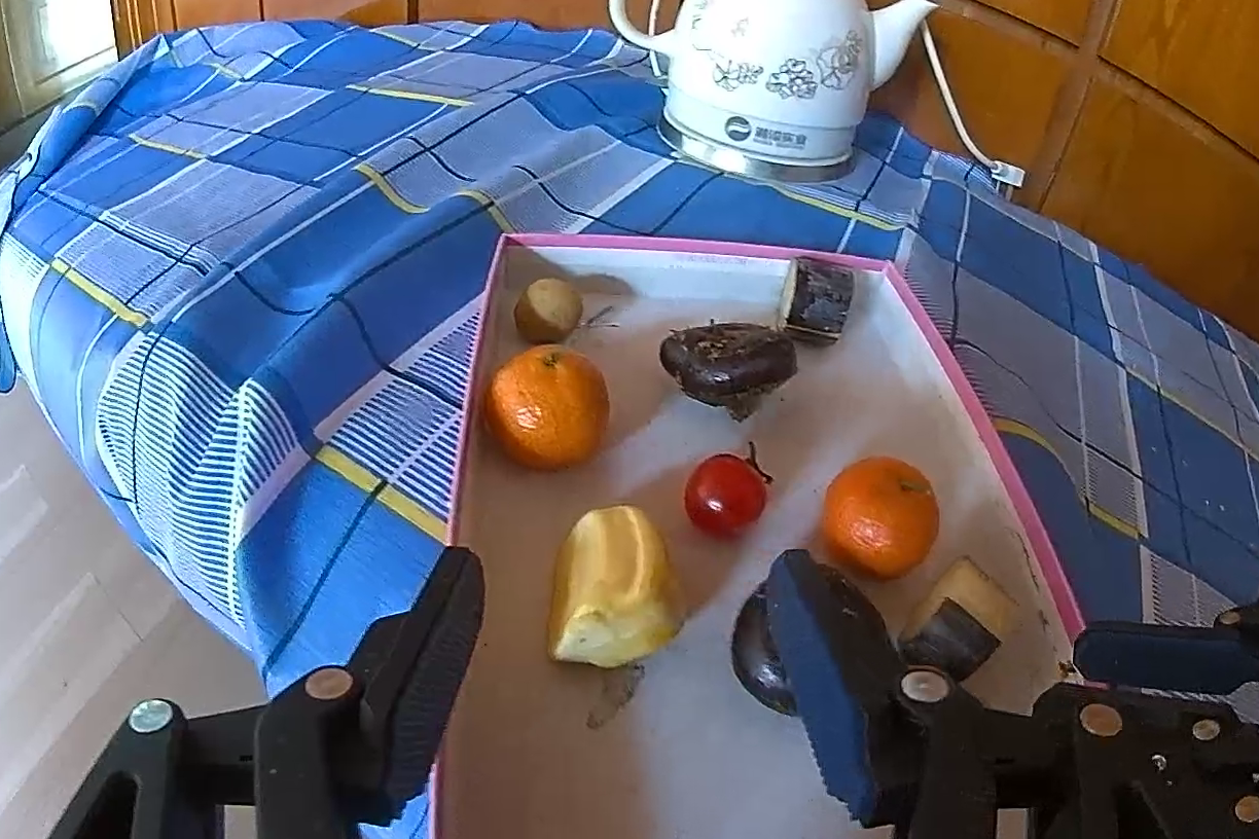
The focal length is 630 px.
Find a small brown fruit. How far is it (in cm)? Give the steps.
Location: (547, 307)
Edges: (513, 311), (582, 311)
Size in the image = 582 - 513 = 69 px
True size ≈ 2.8 cm
Depth = focal length * true size / size in the image = 630 * 2.8 / 69 = 25.6 cm
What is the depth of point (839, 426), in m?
0.24
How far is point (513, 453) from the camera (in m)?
0.20
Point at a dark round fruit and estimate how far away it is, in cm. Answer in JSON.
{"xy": [758, 655], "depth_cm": 14.9}
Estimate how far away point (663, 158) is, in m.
0.41
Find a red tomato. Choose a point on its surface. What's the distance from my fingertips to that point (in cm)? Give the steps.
Where the fingertips would meet: at (622, 558), depth ≈ 13.1 cm
Red tomato: at (724, 496), depth ≈ 18.9 cm
Forward = object depth - fingertip depth = 18.9 - 13.1 = 5.8 cm
Right of the fingertips ≈ 3.1 cm
Down from the fingertips ≈ -0.4 cm
Total distance = sqrt(forward^2 + right^2 + down^2) = sqrt(5.8^2 + 3.1^2 + (-0.4)^2) = 6.6 cm
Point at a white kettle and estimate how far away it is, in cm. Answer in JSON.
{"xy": [768, 59], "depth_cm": 35.7}
